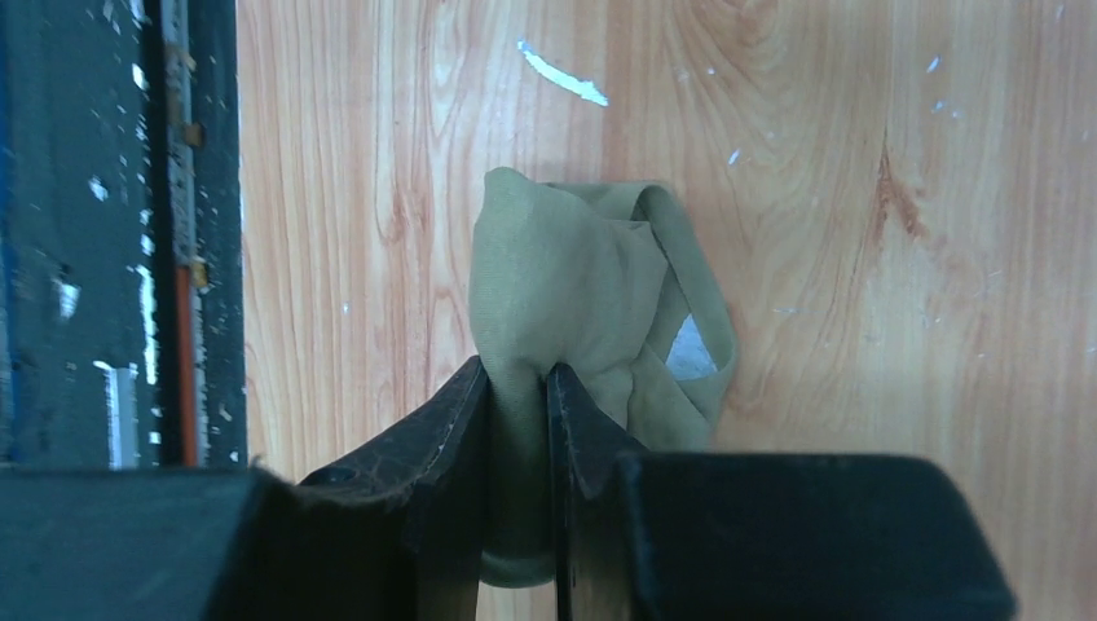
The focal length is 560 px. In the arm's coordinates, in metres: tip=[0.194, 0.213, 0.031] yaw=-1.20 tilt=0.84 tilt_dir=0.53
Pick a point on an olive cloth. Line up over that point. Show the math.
Olive cloth: pixel (595, 298)
Going straight down, the gripper lands at: (520, 374)
Offset right in the picture ≈ 0.021 m
Offset up in the picture ≈ 0.021 m
Picture right, in the arm's axes = (cos(yaw), sin(yaw)) = (cos(-1.20), sin(-1.20)) = (0.362, -0.932)
Picture up, in the arm's axes = (-sin(yaw), cos(yaw)) = (0.932, 0.362)
Move = offset right × picture right + offset up × picture up = 0.021 × (0.362, -0.932) + 0.021 × (0.932, 0.362) = (0.027, -0.012) m
Goal = tip + move = (0.194, 0.213) + (0.027, -0.012) = (0.221, 0.201) m
Distance to move = √(0.027² + (-0.012)²) = 0.030 m
Lined up already (within 0.02 m)? 0.030 ≥ 0.02, so no
